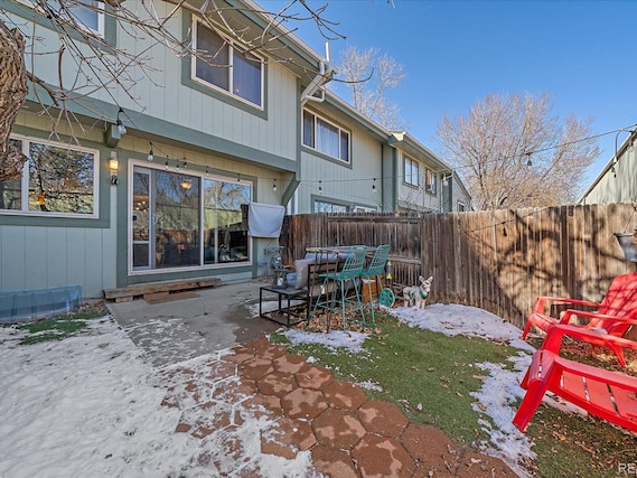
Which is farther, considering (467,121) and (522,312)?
(467,121)

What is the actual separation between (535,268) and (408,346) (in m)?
2.39

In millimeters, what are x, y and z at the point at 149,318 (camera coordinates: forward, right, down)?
(4346, -2513, 1190)

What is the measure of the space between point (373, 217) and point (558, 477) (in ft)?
16.8

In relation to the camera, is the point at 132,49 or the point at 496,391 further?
the point at 132,49

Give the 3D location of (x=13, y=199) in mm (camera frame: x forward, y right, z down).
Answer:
(4695, -4785, -621)

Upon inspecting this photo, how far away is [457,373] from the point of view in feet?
8.91

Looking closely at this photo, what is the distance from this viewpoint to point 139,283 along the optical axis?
582 cm

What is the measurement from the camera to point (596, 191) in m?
8.14

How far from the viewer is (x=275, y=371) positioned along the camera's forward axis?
279cm

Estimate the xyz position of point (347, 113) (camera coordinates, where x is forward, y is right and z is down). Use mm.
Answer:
(9208, 998, -4141)

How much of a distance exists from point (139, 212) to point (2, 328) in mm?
2703

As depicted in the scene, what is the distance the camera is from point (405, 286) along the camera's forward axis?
5.53 metres

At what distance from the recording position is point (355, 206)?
10966mm

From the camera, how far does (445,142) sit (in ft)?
47.9

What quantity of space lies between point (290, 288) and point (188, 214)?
12.2 feet

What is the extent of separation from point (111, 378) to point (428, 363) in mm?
3058

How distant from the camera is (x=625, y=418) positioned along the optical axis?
1597mm

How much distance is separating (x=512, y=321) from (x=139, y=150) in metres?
7.41

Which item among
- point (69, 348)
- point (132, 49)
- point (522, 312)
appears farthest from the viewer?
point (132, 49)

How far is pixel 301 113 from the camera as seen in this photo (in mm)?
8379

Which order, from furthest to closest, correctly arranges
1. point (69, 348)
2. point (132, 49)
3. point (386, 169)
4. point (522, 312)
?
point (386, 169) → point (132, 49) → point (522, 312) → point (69, 348)

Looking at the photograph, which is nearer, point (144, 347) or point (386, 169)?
point (144, 347)
